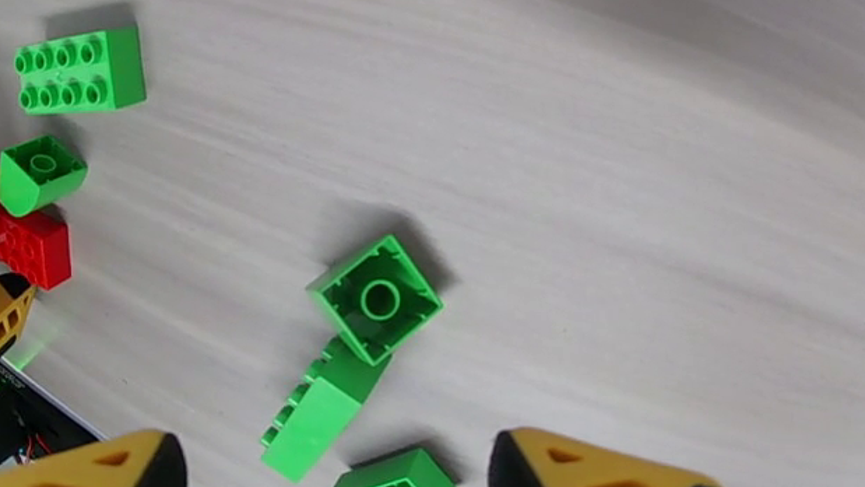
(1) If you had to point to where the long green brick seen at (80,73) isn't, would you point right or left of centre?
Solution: right
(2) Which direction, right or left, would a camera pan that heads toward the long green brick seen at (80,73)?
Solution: left
